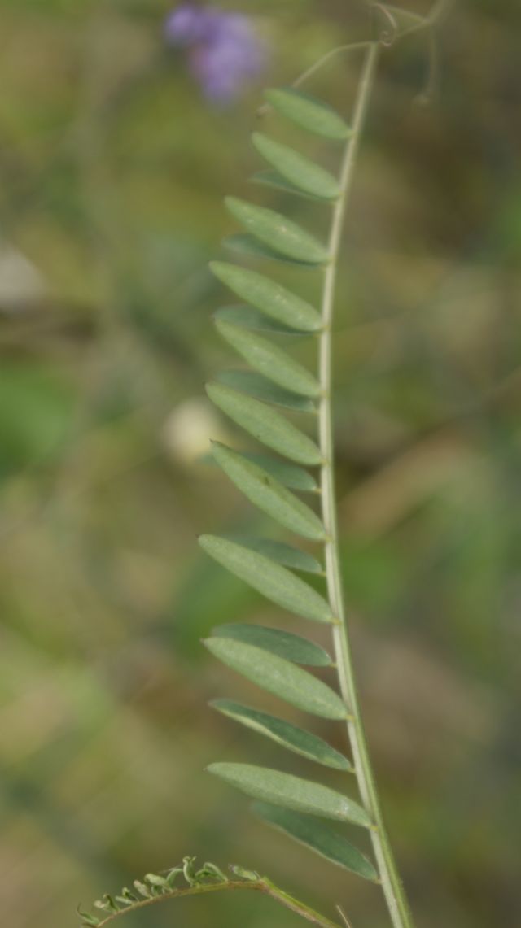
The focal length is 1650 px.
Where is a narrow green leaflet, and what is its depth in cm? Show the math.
Location: (290, 791)
Endpoints: (206, 768), (369, 820)
Size in pixels = √((369 - 206)² + (820 - 768)²) = 171 px
True size ≈ 2.2 cm
Depth = focal length × true size / size in pixels = 1650 × 2.2 / 171 = 21.2 cm
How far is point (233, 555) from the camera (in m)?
0.221
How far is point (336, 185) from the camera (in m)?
0.251
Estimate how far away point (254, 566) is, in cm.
22.4
